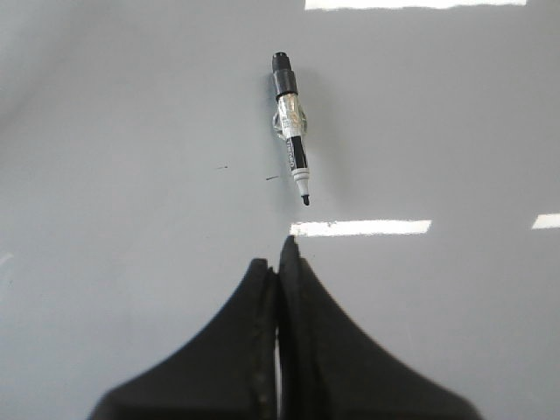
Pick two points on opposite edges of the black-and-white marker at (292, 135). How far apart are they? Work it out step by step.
Real size ≈ 13.1 cm
Opposite edges: (273, 56), (309, 202)
Size in pixels = √((309 − 273)² + (202 − 56)²) = 150 px
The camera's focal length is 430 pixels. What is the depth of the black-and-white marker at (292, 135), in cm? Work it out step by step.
Depth = focal length × real size / size in pixels = 430 × 13.1 / 150 = 37.6 cm
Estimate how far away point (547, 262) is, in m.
0.369
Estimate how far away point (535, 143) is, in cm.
38.8
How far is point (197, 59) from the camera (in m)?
0.394
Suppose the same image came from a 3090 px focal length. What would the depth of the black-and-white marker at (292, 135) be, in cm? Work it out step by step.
Depth = focal length × real size / size in pixels = 3090 × 13.1 / 150 = 269.9 cm
